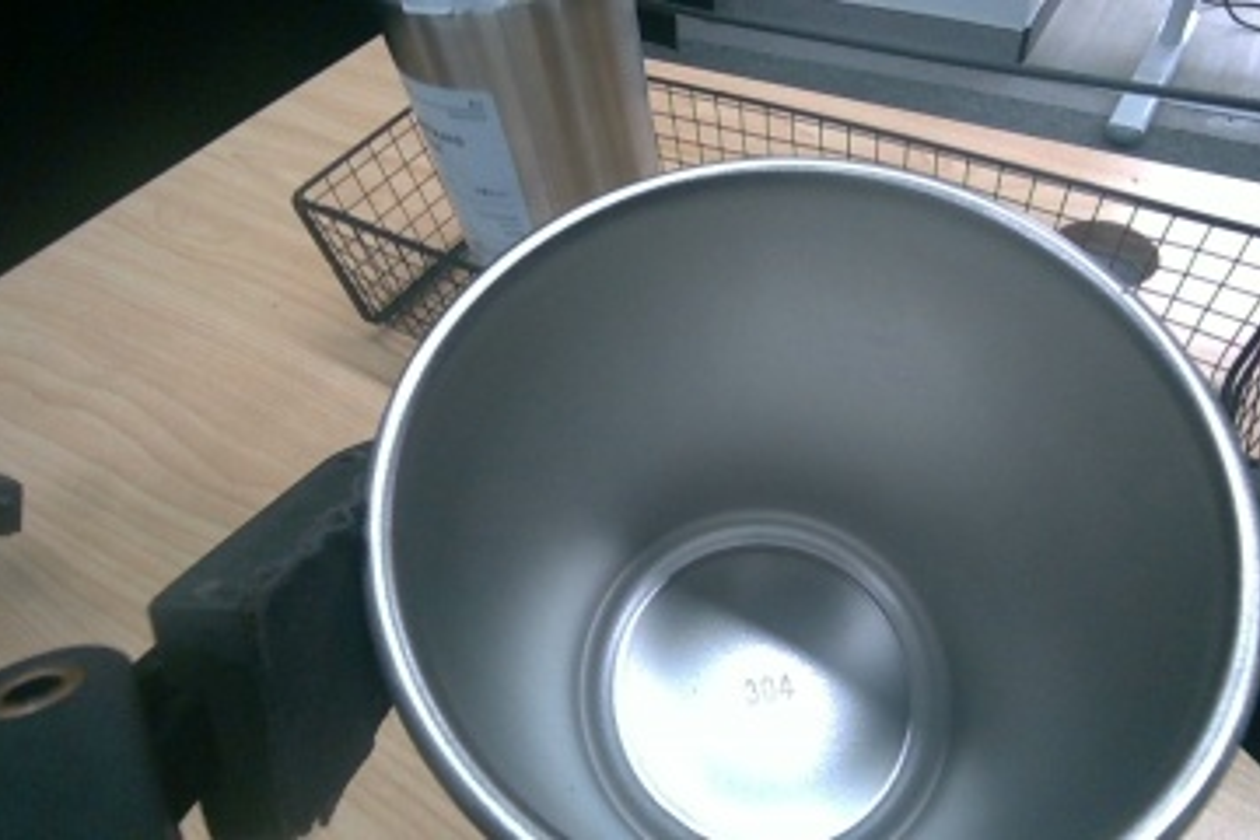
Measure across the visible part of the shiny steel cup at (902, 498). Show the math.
Real size: about 7.8 cm
Endpoints: (369, 498), (1251, 498)
Apparent size = 1251 - 369 = 882 px
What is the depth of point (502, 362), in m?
0.08
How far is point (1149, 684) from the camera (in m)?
0.07
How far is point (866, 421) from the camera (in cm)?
10.0
